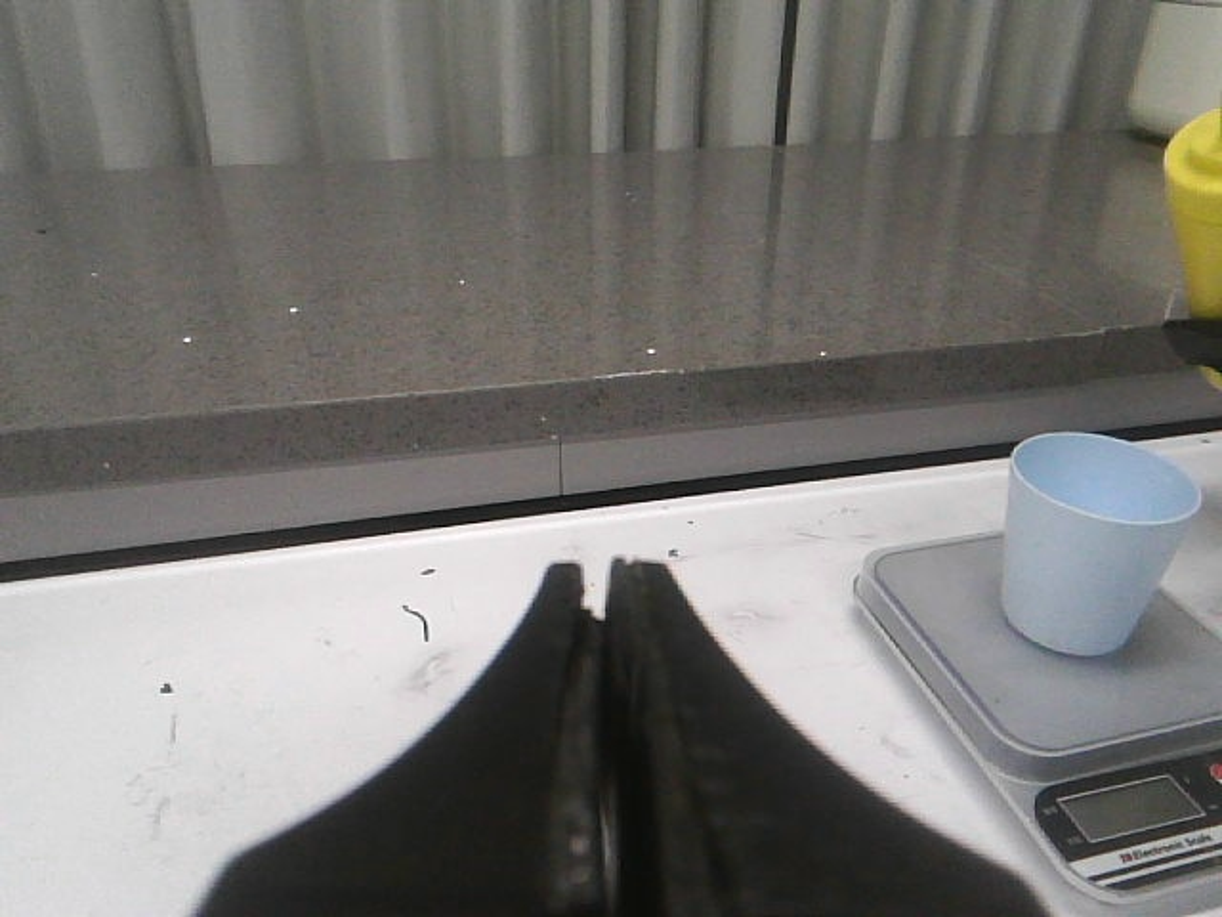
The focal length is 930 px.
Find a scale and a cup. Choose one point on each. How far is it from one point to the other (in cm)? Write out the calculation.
Scale: pixel (1100, 746), depth ≈ 39.0 cm
Cup: pixel (1093, 587), depth ≈ 40.9 cm
Difference across the image ≈ 6.2 cm
Depth difference = 40.9 - 39.0 = 1.9 cm
Straight-line distance = √(difference across the image² + depth difference²) = √(6.2² + 1.9²) = 6.5 cm
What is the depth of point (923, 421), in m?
0.652
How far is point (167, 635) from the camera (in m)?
0.503
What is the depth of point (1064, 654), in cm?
43.5
